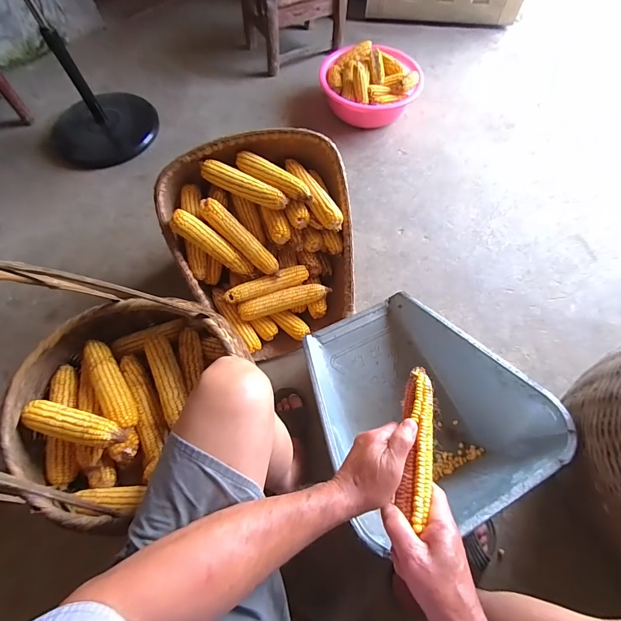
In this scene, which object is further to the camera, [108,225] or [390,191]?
[390,191]

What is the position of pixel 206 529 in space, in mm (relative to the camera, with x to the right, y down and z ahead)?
(-96, 201, 311)

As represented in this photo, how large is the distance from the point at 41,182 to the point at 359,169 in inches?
39.60

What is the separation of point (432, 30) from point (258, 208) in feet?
4.783

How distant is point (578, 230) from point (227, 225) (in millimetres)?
1074

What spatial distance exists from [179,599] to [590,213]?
1.404 metres

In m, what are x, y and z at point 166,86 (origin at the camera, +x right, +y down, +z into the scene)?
(-0.560, -0.871, 1.314)

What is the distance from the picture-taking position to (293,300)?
83.2 cm

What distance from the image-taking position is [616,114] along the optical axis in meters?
1.302

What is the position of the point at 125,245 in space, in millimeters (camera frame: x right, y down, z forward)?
(-545, -191, 998)

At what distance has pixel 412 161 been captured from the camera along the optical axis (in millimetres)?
1169

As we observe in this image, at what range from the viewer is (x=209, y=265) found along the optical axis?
831 millimetres

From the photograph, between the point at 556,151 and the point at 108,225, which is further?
the point at 556,151

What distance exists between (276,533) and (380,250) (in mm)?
844

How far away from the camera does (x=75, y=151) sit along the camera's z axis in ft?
3.743

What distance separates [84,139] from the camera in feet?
3.716

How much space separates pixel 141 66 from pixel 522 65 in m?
1.565

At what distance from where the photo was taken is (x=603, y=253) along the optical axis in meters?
1.032

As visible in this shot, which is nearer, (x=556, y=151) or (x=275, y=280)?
(x=275, y=280)

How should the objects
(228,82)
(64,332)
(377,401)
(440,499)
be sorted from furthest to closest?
(228,82)
(377,401)
(64,332)
(440,499)

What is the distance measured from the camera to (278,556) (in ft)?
1.061

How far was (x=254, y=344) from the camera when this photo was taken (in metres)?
0.847

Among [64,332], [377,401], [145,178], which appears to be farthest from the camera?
[145,178]
